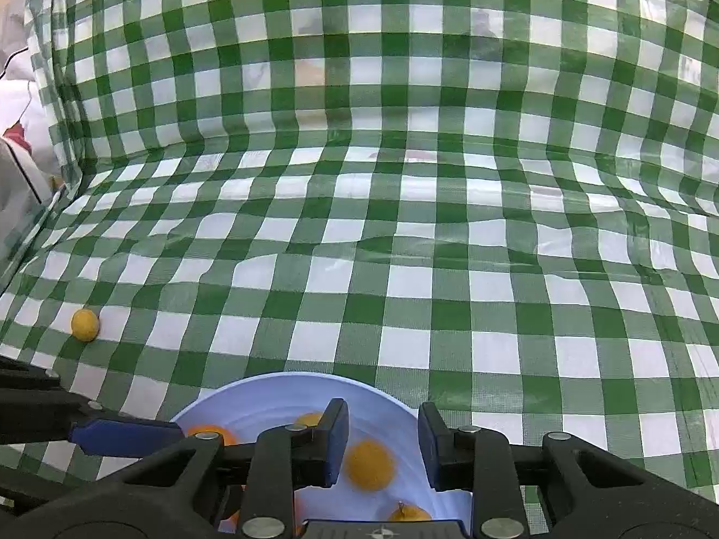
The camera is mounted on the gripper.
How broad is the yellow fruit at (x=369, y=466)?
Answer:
2.7 cm
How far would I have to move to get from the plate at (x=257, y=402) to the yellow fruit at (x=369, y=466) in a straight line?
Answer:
7.4 cm
